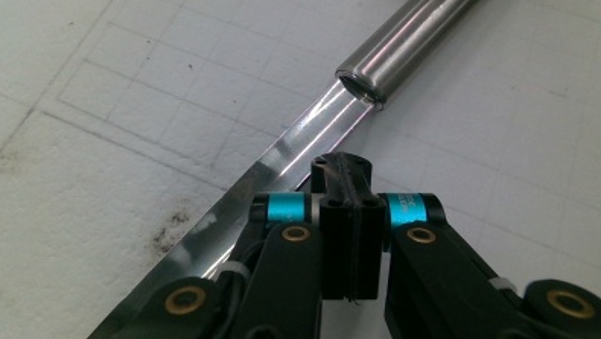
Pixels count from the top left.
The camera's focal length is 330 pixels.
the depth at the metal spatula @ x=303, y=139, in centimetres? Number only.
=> 10.2
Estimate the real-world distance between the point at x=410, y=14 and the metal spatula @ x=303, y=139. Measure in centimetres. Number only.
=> 6.8
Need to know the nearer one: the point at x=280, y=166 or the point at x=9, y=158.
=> point at x=280, y=166
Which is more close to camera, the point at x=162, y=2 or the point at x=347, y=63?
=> point at x=347, y=63
